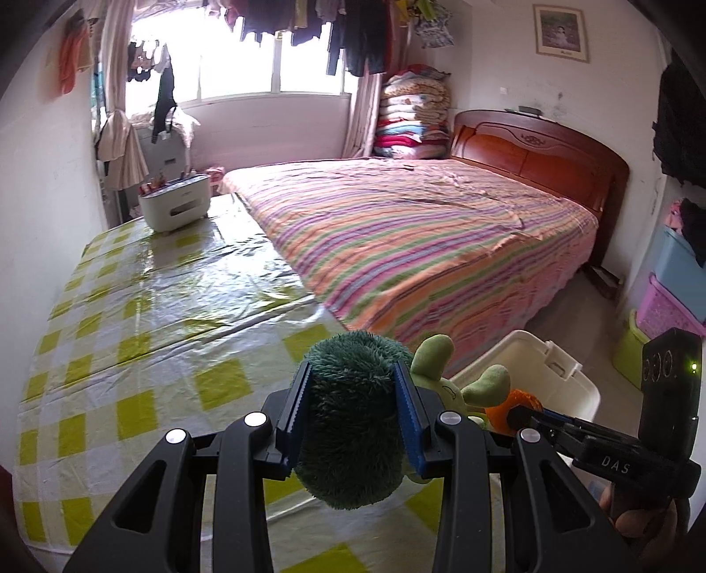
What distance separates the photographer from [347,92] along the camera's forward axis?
2.295 m

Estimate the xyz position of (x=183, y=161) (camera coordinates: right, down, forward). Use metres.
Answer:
(-1.229, -1.000, 1.494)

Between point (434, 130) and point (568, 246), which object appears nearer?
point (568, 246)

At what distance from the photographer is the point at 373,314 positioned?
14.57 inches

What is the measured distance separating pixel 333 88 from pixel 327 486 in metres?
3.175

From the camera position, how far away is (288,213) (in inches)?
25.94

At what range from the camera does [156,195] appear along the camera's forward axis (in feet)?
1.609

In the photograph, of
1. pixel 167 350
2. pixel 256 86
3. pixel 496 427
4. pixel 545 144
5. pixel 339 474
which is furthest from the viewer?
pixel 256 86

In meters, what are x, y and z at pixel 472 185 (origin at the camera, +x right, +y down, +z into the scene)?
(0.607, -0.579, 1.199)

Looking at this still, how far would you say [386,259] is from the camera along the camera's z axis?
45.5 centimetres

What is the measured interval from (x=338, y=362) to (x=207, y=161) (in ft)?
8.700

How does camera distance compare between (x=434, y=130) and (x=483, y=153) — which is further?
(x=434, y=130)

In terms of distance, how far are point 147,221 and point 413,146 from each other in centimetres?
230.5

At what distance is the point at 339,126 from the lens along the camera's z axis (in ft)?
8.165

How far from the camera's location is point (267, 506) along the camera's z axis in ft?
0.504

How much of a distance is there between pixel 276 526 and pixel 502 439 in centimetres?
17.5

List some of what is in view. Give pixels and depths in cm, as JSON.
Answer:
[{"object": "plush toy", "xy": [353, 414], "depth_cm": 10.1}, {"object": "table", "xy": [132, 308], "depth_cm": 33.0}]

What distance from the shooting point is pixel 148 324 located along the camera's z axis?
0.306m
